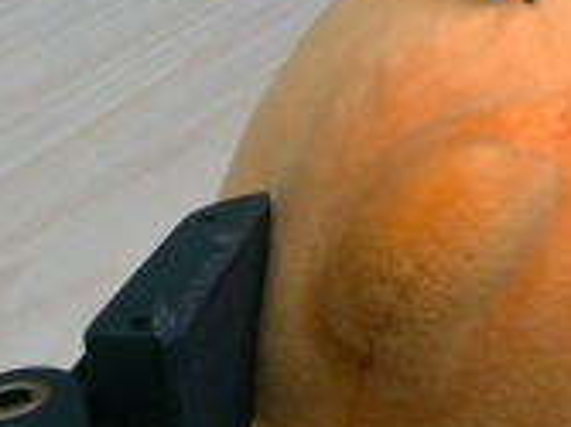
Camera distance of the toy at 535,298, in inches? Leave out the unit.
2.6
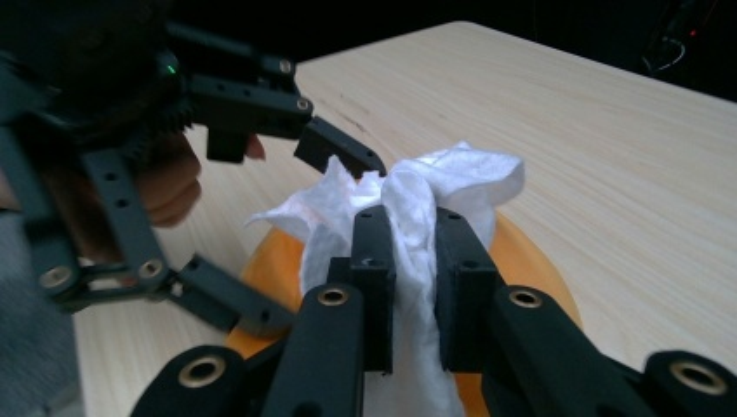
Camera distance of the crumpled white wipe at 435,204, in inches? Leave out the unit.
3.7
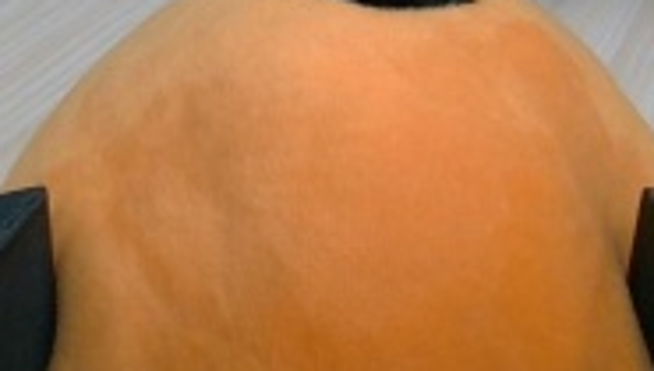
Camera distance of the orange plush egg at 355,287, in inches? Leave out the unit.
3.1
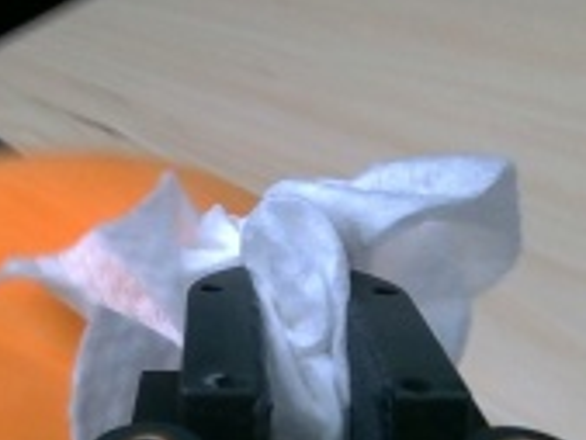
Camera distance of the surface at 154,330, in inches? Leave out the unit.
3.7
